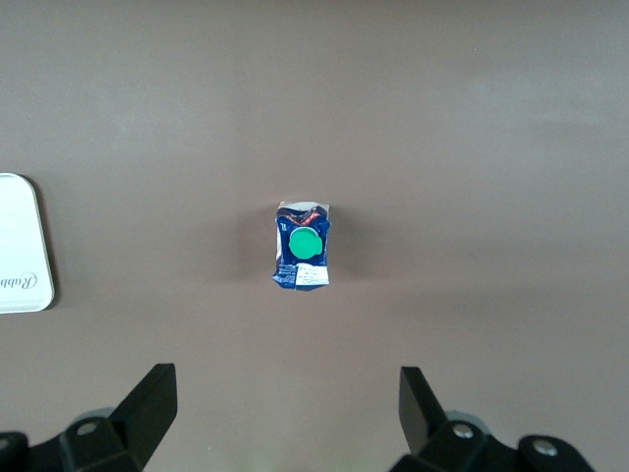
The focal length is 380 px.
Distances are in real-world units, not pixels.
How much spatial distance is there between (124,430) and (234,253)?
49.7cm

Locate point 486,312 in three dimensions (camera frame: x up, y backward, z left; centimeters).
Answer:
(-12.3, -62.4, -27.8)

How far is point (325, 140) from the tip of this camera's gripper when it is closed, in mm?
457

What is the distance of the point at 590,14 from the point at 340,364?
2.116 ft

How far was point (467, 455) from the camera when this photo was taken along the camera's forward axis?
3.73 inches

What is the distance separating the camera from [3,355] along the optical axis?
0.635 metres

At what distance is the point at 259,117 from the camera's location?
22.21 inches

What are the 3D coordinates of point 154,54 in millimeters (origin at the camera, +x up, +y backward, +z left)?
(265, -547, 235)

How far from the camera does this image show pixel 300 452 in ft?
2.209

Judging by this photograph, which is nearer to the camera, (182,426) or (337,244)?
(337,244)

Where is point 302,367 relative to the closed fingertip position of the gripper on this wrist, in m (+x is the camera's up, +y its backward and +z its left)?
(-0.159, -0.478, 0.014)

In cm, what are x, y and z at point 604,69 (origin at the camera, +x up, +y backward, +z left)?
(24.7, -55.3, -42.2)

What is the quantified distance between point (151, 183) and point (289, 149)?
8.58 inches

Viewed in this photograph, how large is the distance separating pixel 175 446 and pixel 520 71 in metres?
0.835

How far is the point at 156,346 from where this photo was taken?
63.4 centimetres

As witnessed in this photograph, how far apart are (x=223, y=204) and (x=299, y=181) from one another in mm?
122

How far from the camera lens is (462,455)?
0.311ft

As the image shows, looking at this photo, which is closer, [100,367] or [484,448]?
[484,448]

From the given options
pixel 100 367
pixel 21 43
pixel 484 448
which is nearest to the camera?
pixel 484 448

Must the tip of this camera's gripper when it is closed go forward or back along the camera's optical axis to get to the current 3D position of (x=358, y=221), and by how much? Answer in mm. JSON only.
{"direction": "forward", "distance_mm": 431}

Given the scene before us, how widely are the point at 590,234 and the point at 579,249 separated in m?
0.028

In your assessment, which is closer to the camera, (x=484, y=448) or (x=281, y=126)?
(x=484, y=448)

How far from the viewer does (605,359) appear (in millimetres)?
641

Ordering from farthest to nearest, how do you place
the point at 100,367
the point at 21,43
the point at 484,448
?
1. the point at 100,367
2. the point at 21,43
3. the point at 484,448

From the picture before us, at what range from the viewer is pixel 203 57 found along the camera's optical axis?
54.8 centimetres

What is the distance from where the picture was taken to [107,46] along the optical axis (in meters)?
0.544

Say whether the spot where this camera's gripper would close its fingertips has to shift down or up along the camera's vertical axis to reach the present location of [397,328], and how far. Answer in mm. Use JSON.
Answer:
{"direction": "down", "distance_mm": 92}
